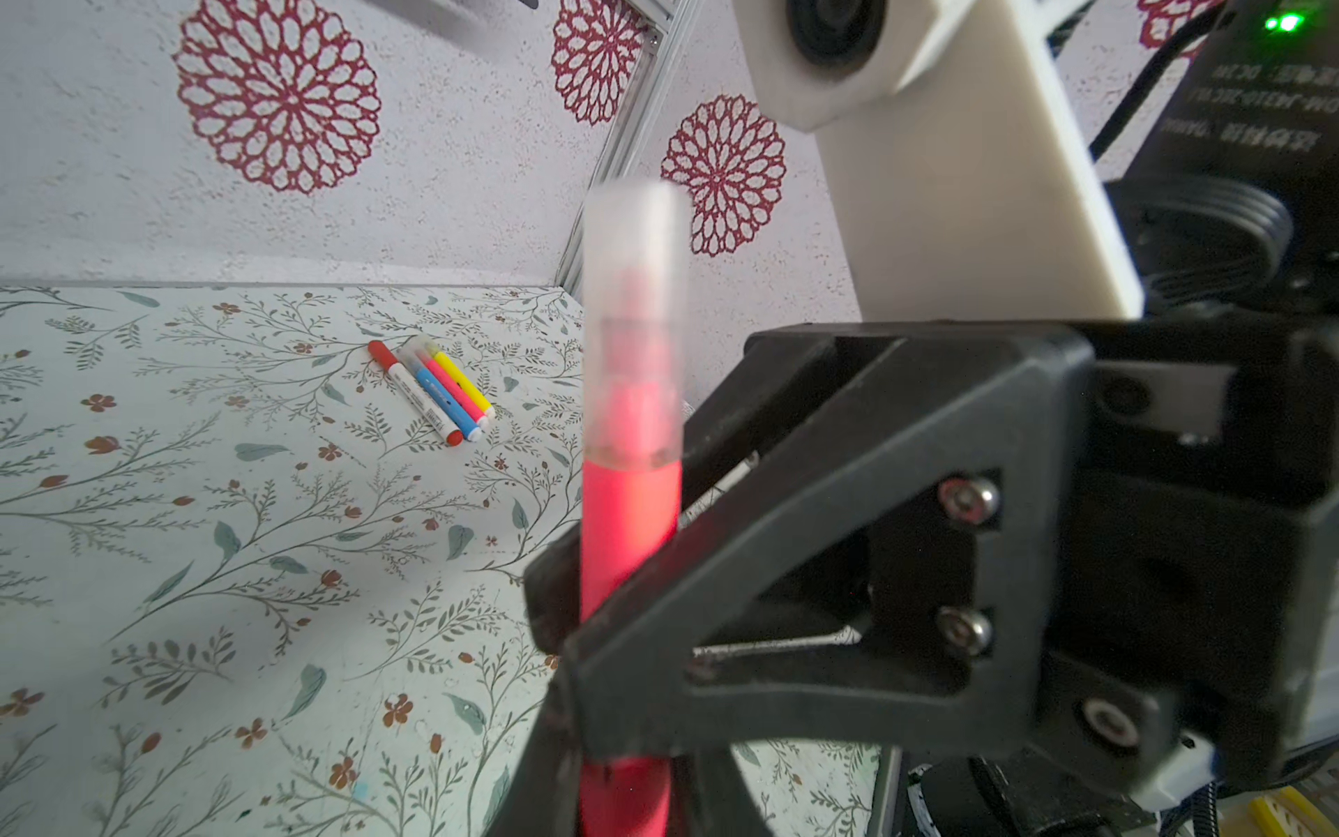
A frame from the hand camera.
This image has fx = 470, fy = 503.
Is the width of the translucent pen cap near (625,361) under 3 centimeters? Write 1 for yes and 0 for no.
1

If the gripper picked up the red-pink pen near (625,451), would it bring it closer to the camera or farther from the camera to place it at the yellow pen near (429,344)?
farther

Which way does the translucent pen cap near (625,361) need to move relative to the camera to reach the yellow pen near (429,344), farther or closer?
farther

